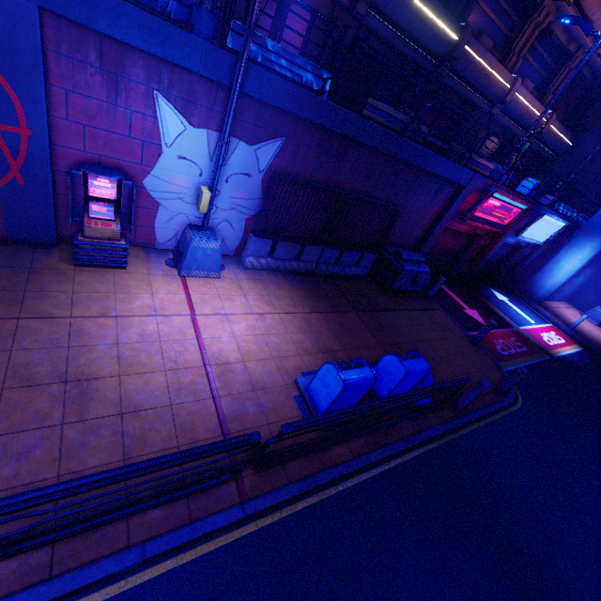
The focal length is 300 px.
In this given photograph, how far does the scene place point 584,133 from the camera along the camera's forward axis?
2050 centimetres

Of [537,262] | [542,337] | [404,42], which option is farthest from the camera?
[537,262]

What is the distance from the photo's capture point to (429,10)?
11406 mm

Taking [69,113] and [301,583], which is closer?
[301,583]

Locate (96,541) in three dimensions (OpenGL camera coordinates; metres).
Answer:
(-2.32, -2.74, -3.42)

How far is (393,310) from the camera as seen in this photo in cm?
1052

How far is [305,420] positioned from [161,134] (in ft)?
20.8

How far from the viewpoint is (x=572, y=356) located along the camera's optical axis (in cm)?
1445

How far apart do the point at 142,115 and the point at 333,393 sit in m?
6.56

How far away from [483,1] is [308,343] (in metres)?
17.3

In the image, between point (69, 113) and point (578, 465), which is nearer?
point (69, 113)

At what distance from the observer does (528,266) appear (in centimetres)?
1875

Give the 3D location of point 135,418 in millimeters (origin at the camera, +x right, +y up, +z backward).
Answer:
(-2509, -1794, -4574)

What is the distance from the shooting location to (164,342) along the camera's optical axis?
582 cm

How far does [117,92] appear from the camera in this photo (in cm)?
559

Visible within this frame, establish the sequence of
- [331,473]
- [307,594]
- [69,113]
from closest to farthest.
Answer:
[307,594] → [331,473] → [69,113]

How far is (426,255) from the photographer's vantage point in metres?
14.8

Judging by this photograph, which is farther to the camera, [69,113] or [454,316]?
[454,316]

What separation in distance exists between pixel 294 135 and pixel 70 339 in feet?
21.4

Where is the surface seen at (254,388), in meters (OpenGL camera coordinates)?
(-0.88, -1.70, -5.82)

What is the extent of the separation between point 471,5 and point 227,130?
1401cm

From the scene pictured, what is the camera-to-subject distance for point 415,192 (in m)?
10.6

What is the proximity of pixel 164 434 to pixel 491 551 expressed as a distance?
6.05 metres
